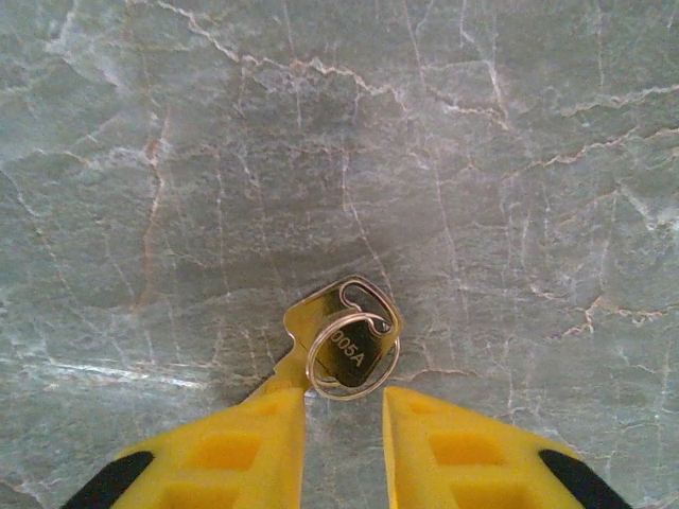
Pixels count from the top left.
- the key at (345, 334) depth: 4 in.
- distance to the spot at (367, 472) minus distance to the spot at (222, 144): 1 in.
- the spot at (507, 52) distance from lens: 3 in.
- the spot at (441, 374) to the spot at (222, 144) straight line: 3 in.
- the spot at (441, 374) range from camera: 4 in.
- depth to the spot at (172, 140): 3 in.
- the spot at (507, 52) distance from the key at (345, 334): 3 in.
